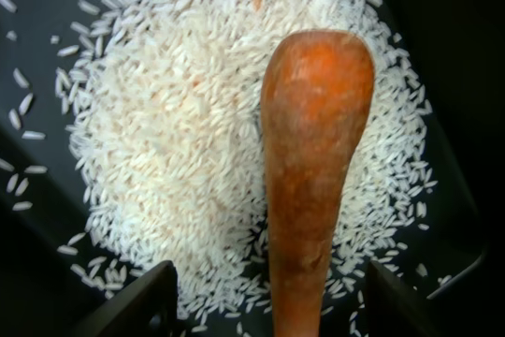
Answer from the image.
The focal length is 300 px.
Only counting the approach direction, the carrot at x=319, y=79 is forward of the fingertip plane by 0.8 in.
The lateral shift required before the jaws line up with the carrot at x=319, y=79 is 0.6 in right.
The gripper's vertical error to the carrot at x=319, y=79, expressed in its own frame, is 2.2 in up.
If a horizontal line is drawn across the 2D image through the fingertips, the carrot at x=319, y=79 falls above it.
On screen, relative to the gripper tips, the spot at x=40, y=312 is lower.
